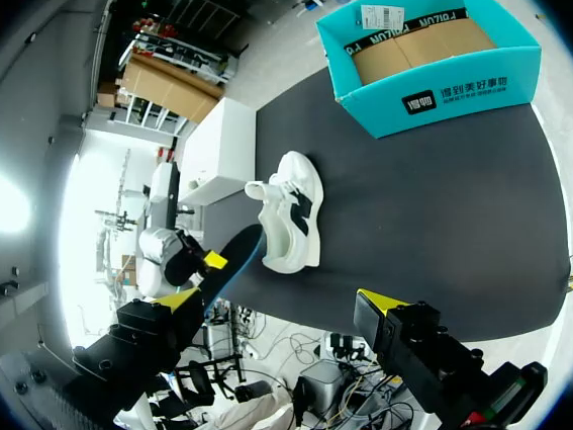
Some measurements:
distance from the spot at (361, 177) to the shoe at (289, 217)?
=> 172 mm.
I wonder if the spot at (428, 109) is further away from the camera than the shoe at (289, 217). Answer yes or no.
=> No.
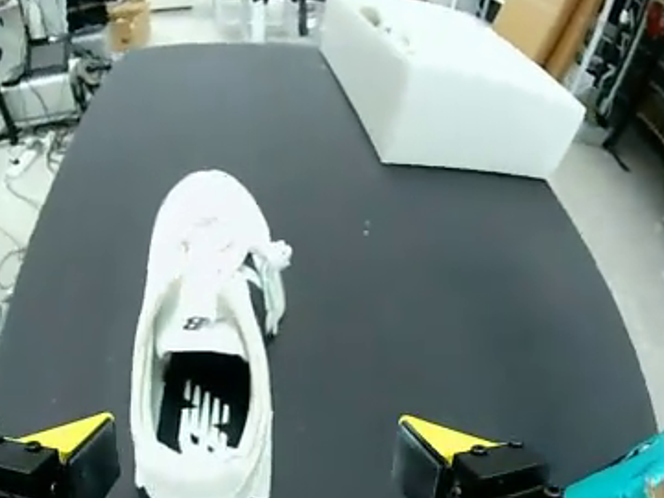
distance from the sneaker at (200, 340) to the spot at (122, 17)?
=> 2924 mm.
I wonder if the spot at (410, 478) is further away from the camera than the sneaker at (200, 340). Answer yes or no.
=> No.
